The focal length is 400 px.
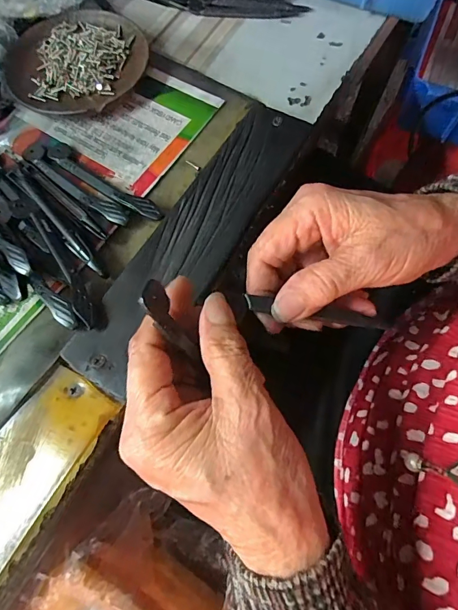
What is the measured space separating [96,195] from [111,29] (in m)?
0.17

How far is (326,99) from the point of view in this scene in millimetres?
303

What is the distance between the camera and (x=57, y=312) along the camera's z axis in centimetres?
22.4

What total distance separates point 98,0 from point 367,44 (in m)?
0.26

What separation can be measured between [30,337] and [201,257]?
0.369 ft

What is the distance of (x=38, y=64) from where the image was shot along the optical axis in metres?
0.30

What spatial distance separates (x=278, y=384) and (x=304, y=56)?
0.29m

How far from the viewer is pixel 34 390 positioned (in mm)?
226

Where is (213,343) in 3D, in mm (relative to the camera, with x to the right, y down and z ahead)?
(-8, 16, 186)

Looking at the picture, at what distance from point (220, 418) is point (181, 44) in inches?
12.64

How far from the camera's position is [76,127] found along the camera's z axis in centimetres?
29.2

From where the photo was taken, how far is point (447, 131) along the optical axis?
42.4 cm

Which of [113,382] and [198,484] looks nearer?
[198,484]

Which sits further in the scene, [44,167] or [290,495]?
[44,167]

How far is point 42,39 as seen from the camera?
0.31 m

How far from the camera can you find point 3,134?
28.5cm

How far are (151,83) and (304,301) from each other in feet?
0.77

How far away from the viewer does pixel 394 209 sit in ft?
0.66

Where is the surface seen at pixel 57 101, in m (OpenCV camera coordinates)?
(-0.137, -0.164, 0.293)

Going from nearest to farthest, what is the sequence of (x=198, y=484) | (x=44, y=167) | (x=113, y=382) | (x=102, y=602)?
(x=198, y=484) < (x=113, y=382) < (x=44, y=167) < (x=102, y=602)

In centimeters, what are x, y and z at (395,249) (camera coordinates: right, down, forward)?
(8.2, -2.9, 19.8)

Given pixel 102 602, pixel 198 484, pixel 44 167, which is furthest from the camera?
pixel 102 602

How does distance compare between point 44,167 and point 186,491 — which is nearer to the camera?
point 186,491
